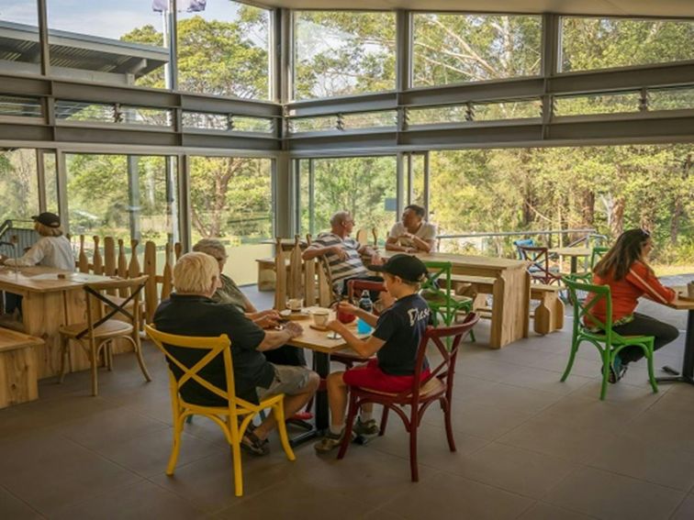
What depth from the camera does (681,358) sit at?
5633mm

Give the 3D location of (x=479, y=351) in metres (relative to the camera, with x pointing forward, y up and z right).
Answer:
(5.78, -0.84, 1.21)

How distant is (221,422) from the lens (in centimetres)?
313

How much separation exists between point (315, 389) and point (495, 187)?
800cm

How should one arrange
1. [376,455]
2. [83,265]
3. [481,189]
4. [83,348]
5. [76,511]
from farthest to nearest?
1. [481,189]
2. [83,265]
3. [83,348]
4. [376,455]
5. [76,511]

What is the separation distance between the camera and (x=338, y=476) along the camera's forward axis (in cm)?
330

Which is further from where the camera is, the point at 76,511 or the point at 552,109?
the point at 552,109

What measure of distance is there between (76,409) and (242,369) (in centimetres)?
183

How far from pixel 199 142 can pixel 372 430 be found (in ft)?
20.6

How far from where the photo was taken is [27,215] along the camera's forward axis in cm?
724

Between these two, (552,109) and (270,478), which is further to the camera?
(552,109)

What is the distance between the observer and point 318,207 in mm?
9797

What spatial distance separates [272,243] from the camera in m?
9.48

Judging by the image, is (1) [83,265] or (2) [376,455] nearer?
(2) [376,455]

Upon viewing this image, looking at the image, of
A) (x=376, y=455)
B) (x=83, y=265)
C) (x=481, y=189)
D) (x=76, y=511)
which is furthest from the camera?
(x=481, y=189)

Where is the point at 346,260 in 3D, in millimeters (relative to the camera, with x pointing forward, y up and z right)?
(5734, -8, -4)

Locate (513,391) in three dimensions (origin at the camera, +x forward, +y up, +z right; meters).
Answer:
(4.67, -0.97, 1.23)

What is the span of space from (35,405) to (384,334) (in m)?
2.74

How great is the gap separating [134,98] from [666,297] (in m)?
6.59

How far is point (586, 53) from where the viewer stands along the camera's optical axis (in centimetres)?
700

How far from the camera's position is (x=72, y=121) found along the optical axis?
752 cm

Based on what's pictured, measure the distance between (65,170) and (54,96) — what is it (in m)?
0.85

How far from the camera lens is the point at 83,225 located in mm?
7793
